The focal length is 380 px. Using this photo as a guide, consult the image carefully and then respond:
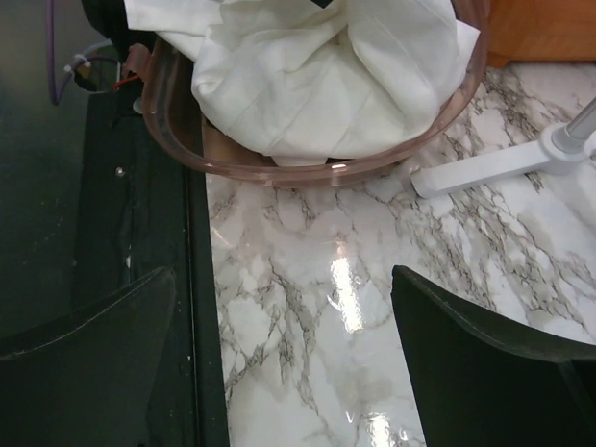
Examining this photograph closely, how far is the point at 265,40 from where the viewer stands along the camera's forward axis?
0.35m

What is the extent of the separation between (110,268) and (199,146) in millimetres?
172

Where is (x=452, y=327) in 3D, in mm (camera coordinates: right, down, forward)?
(37, 25, 90)

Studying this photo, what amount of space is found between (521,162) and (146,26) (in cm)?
43.2

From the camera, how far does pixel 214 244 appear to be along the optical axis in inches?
16.30

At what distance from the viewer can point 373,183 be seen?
17.38 inches

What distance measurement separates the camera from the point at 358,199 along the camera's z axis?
1.420 ft

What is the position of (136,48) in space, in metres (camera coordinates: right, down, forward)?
(-0.159, -0.173, 0.370)

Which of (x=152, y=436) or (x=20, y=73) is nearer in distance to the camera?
(x=152, y=436)

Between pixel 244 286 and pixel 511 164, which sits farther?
pixel 511 164

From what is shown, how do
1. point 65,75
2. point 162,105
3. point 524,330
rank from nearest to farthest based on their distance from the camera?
point 524,330 < point 162,105 < point 65,75

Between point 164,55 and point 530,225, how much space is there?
0.44 meters

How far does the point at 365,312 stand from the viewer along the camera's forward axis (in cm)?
37.8

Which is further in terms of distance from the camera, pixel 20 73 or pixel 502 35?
pixel 20 73

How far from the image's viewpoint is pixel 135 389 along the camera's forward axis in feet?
0.37

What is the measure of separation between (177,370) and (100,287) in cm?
12.2

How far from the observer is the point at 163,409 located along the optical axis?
0.35 m

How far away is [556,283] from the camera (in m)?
0.39

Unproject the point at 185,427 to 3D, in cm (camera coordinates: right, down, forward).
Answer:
(-10.3, 18.6, 33.9)

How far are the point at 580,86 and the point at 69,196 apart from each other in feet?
2.18

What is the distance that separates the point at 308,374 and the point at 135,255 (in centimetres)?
22.3

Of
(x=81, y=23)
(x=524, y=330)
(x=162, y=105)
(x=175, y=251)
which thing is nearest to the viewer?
(x=524, y=330)

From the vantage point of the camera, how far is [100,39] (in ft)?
1.82
